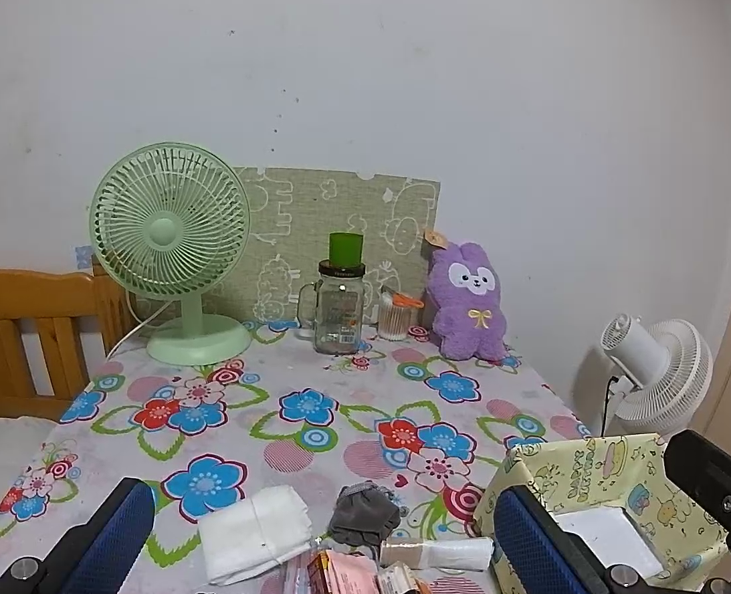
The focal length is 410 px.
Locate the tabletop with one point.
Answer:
(372,392)

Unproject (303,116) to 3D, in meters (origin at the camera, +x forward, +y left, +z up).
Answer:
(0.665, 0.099, 0.318)

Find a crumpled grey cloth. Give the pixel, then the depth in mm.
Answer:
[363, 514], 294 mm

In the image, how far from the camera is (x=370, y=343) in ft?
2.319

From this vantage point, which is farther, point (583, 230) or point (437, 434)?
point (583, 230)

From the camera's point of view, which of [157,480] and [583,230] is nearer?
[157,480]

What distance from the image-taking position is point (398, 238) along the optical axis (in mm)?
761

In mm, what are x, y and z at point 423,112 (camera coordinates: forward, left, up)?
(695, -110, 339)

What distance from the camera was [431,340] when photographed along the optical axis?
2.430 feet

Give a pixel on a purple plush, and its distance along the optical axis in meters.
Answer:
(467,302), 0.684 meters

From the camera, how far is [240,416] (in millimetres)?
464

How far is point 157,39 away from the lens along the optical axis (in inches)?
22.25

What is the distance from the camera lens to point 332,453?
0.416m

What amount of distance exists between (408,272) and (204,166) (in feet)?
1.437

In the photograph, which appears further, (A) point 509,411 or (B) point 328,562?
(A) point 509,411

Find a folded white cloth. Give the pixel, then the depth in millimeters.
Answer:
[254,532], 265 millimeters

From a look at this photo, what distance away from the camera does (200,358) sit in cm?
57.6

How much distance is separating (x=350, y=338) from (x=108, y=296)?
0.447m

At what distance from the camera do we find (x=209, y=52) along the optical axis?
59.5cm

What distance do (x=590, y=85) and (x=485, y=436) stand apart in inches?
30.19

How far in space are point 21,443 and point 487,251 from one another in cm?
89.5
